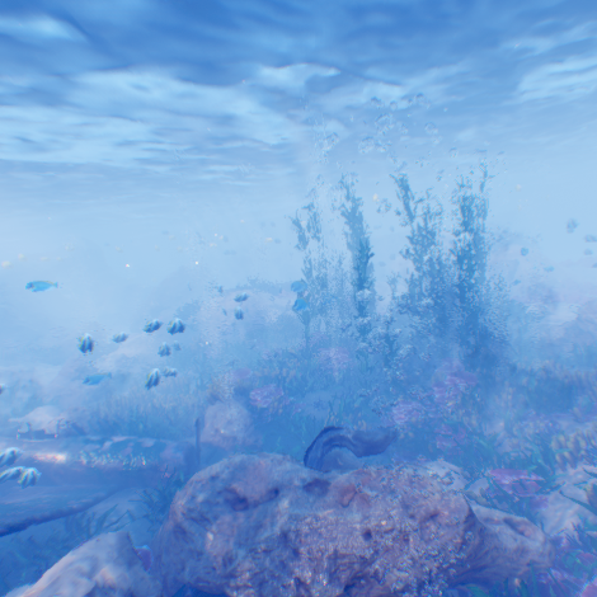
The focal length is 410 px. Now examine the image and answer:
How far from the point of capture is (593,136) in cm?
3635

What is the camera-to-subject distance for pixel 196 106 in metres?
18.9

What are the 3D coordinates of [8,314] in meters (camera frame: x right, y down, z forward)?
(-20.97, 1.32, 30.94)

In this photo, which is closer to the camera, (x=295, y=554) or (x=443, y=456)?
(x=295, y=554)

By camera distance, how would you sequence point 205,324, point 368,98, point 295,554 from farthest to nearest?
1. point 205,324
2. point 368,98
3. point 295,554

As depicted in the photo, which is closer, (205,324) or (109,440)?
(109,440)

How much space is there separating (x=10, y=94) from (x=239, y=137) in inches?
444

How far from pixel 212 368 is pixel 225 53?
14.4 metres

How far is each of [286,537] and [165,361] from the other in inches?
735

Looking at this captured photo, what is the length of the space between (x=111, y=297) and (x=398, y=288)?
3149cm

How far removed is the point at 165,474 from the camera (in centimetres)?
1138

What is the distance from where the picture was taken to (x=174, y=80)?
16156mm

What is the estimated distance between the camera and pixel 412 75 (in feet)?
59.0

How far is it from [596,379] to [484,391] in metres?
3.58

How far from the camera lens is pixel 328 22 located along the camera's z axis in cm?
1313

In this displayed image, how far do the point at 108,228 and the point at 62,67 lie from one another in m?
55.6

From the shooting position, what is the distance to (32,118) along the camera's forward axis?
18.4m

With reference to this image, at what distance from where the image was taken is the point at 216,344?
2551 cm

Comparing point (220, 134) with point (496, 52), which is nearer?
point (496, 52)

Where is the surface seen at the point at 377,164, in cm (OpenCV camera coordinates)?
(746, -1216, 3800)

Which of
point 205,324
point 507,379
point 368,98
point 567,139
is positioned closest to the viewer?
point 507,379

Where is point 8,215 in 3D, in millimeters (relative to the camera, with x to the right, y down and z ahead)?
(-28384, -7949, 42618)

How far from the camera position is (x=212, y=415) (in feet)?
45.5
